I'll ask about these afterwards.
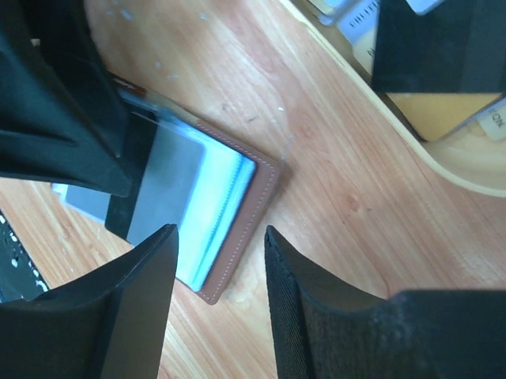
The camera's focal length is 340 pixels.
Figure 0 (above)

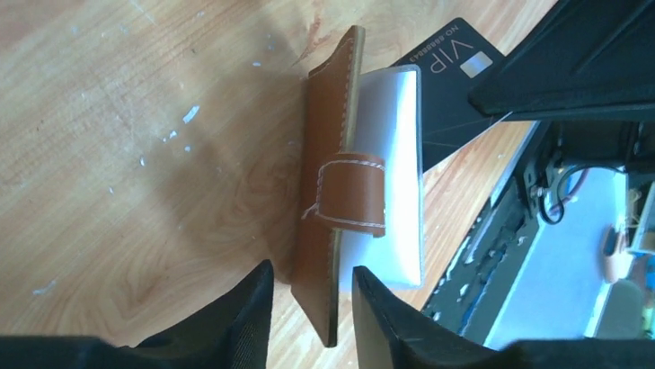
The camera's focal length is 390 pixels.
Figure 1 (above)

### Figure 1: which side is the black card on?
right

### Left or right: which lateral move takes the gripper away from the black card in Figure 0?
left

